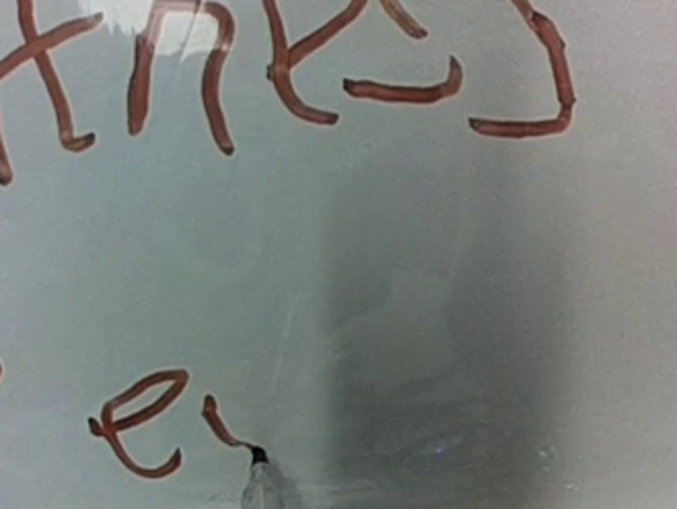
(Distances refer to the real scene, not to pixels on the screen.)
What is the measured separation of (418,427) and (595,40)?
0.081 metres

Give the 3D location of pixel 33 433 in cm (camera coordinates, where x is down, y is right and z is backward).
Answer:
(3.8, -6.5, -14.0)

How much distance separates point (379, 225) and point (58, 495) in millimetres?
96

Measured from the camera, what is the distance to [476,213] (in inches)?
4.81

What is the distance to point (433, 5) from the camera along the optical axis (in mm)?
108

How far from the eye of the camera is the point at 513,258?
0.412 ft

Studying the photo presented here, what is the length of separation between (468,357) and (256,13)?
0.240ft

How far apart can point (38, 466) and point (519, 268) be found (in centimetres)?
11.0

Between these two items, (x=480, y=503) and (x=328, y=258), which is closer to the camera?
(x=328, y=258)

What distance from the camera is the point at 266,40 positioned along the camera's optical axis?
0.360 feet

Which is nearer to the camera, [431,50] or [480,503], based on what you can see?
[431,50]

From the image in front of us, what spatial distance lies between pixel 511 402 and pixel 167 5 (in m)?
0.098

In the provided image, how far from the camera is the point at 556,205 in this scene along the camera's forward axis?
0.399 feet

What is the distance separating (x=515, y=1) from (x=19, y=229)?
9.5 cm

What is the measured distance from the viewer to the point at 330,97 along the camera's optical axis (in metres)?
0.114

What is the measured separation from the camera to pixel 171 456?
5.58 inches

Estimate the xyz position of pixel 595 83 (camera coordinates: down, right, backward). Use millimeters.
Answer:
(-29, 44, -113)

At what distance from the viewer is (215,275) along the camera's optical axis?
0.126m

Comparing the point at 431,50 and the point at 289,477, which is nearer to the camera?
the point at 431,50

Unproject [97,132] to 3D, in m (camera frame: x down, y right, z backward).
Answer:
(-0.021, -0.041, -0.115)

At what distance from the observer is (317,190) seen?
12.0 centimetres
